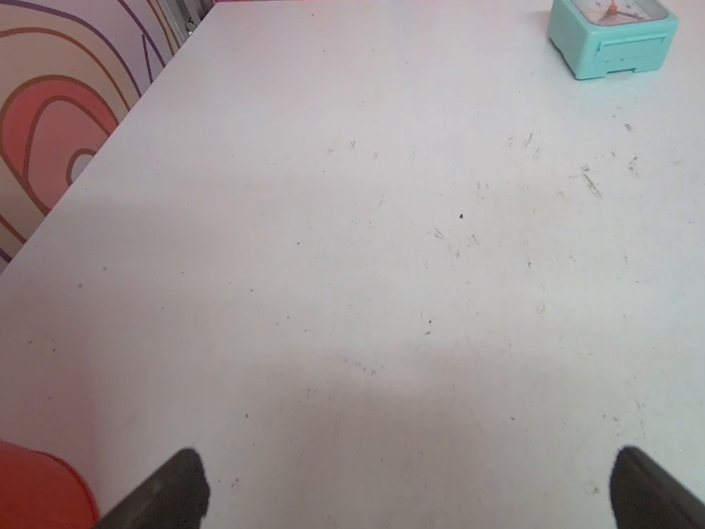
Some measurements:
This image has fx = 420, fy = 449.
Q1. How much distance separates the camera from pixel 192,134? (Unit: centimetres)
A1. ~29.4 cm

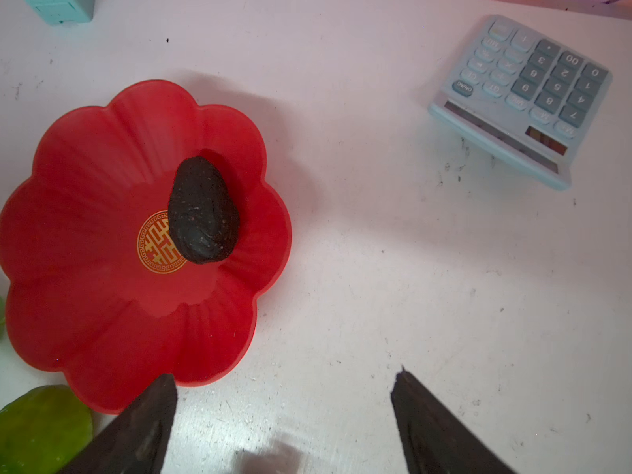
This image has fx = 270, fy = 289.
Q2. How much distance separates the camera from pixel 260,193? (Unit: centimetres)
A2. ~22.4 cm

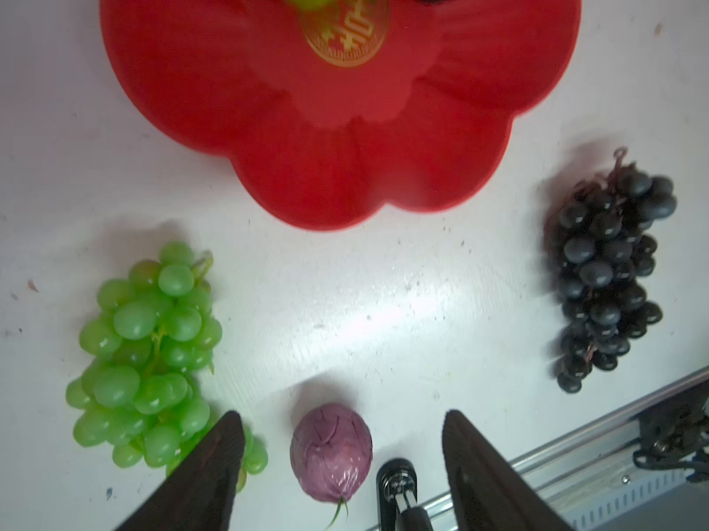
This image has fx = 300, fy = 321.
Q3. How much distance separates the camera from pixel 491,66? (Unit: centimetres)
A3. ~20.0 cm

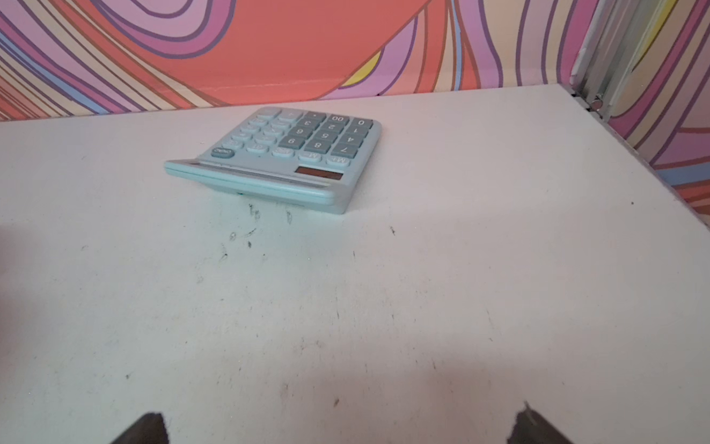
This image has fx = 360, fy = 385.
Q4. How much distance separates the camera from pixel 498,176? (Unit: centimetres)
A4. ~28.9 cm

